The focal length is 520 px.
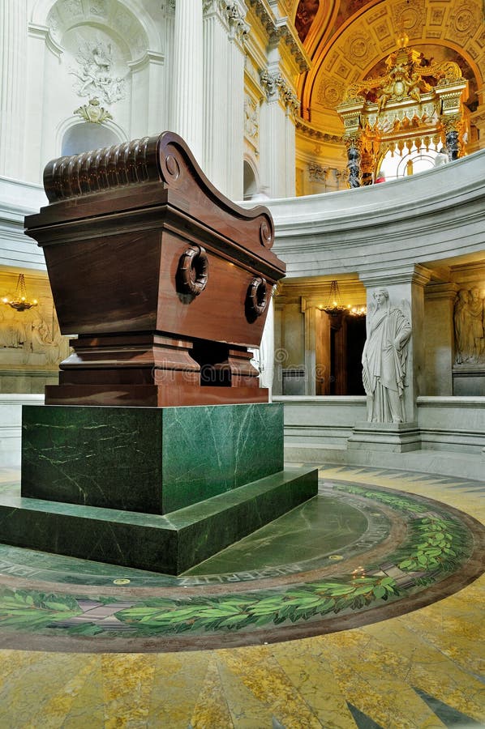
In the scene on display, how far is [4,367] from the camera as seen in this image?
10.5 m

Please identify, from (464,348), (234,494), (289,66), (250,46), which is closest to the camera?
(234,494)

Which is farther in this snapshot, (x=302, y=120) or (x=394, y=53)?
(x=302, y=120)

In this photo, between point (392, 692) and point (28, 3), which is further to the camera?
point (28, 3)

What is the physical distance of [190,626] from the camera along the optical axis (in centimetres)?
190

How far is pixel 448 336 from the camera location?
10.3 metres

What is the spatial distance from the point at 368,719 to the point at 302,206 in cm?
938

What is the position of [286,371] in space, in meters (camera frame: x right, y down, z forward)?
(1.08, 0.17, 12.85)

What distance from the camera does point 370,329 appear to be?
8.50 m

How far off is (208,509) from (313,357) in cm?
1006

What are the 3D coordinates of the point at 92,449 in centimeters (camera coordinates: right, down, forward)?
(-80, 45, 278)

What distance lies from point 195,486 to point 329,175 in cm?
2089

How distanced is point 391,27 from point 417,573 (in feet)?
76.2

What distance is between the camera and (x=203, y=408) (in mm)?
2953

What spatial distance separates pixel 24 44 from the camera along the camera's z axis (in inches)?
410

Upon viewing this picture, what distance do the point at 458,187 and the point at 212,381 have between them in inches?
224

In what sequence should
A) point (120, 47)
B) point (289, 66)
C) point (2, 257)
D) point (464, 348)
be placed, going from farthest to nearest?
point (289, 66) → point (120, 47) → point (464, 348) → point (2, 257)

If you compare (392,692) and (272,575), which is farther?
(272,575)

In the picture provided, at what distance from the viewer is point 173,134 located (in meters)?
2.74

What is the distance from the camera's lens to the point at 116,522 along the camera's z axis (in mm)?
2451

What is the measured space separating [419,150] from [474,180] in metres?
8.97

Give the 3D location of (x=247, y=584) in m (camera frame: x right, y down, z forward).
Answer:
(0.02, 0.97, 2.30)

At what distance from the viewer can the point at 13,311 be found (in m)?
10.6
